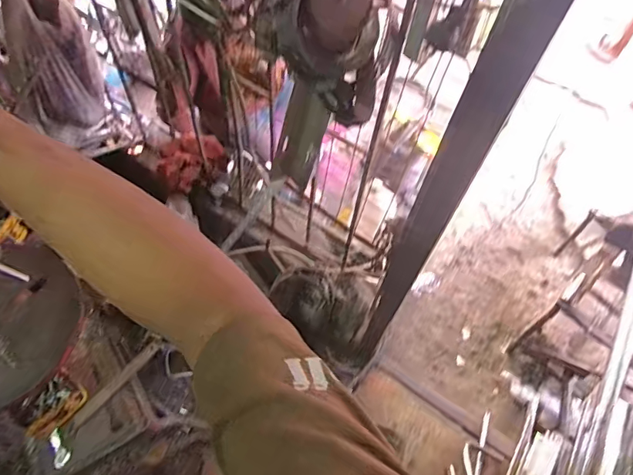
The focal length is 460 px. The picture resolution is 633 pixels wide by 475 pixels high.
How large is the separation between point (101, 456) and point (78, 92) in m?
0.75

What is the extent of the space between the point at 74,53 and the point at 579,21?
2.21 meters

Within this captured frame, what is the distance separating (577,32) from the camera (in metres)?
2.17

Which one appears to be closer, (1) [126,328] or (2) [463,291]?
(1) [126,328]

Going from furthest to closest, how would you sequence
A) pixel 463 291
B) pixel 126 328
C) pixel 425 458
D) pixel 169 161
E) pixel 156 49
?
pixel 463 291 > pixel 425 458 > pixel 169 161 > pixel 126 328 > pixel 156 49

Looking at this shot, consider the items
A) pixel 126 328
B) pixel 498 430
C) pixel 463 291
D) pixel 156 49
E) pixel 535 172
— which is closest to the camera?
pixel 156 49

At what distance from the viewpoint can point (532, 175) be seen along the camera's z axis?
82.27 inches

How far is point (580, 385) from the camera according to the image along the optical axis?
1456 mm

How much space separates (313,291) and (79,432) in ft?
2.06

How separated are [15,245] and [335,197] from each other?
655 mm

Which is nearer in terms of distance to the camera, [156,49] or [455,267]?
[156,49]

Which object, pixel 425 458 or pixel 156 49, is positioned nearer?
pixel 156 49

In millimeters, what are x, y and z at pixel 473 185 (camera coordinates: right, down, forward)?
(677, -224, 2003)

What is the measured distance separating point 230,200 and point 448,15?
0.86 meters

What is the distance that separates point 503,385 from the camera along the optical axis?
1.59 m

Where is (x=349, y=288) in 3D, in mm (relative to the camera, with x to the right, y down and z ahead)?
(94, 142, 1310)

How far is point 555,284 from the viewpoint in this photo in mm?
1808

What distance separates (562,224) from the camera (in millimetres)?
1996

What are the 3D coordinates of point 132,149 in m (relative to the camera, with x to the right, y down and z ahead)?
(-0.532, -0.256, 1.343)

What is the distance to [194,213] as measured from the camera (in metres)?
1.27

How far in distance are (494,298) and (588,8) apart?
143.8 centimetres

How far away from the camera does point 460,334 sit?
5.534ft

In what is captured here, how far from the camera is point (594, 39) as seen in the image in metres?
2.18
